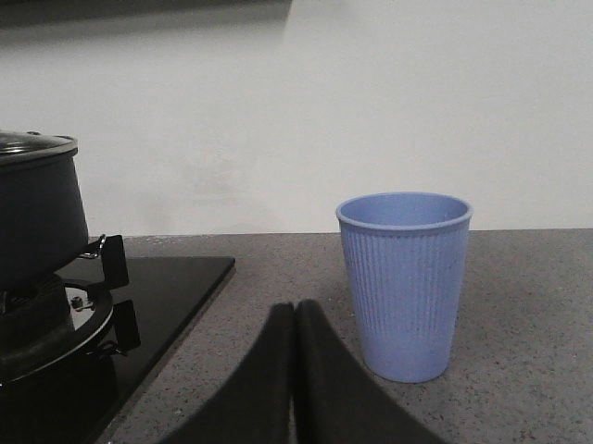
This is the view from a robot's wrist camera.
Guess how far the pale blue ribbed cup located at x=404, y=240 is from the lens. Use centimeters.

roughly 24.5 centimeters

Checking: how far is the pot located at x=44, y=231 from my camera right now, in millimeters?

roughly 320 millimeters

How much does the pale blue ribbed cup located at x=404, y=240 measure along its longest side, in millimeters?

roughly 123 millimeters

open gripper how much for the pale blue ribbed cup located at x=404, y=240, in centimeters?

roughly 6.5 centimeters

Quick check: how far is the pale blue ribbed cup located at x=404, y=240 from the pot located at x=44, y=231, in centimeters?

roughly 24.5 centimeters

